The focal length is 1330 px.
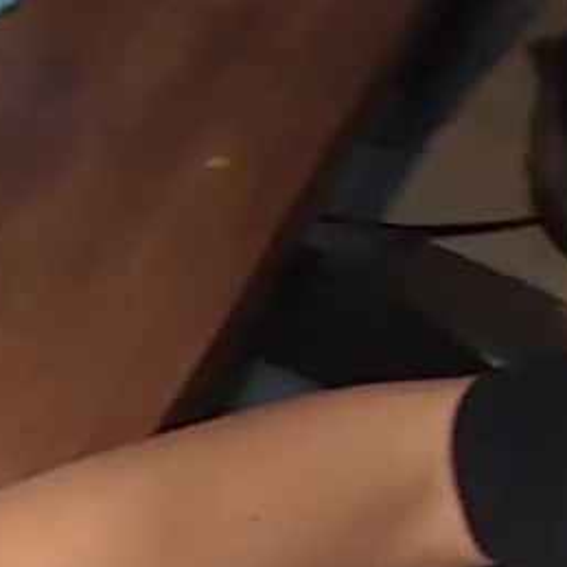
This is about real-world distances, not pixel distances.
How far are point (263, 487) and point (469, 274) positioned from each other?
47.9 centimetres

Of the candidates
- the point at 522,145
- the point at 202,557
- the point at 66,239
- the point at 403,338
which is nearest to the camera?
the point at 202,557

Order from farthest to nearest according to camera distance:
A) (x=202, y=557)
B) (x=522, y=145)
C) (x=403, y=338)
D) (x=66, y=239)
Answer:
(x=522, y=145) → (x=403, y=338) → (x=66, y=239) → (x=202, y=557)

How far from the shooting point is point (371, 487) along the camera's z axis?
390 mm

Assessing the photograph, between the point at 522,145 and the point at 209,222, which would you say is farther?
the point at 522,145

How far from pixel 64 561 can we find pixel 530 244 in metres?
0.55

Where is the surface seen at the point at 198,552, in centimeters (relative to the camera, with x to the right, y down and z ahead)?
(-2.5, 7.9, 38.8)

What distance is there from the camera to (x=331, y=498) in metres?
0.39

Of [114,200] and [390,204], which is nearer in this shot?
[114,200]

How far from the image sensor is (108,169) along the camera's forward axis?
540mm

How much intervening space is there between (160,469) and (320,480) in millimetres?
47

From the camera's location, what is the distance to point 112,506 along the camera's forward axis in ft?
1.27

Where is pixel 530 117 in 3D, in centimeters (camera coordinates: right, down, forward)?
(16.3, -11.0, 88.2)

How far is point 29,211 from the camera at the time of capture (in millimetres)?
531

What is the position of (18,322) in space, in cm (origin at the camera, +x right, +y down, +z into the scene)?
(-9.9, 1.5, 50.7)

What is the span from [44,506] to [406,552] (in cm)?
10.8

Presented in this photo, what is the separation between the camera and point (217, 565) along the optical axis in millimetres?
389

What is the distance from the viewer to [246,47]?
22.60 inches

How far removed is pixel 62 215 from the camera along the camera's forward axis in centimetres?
52.9

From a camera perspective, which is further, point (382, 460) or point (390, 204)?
point (390, 204)

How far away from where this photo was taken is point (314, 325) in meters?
0.76

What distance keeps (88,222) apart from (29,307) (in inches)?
1.66

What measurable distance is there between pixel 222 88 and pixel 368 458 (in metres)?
0.22
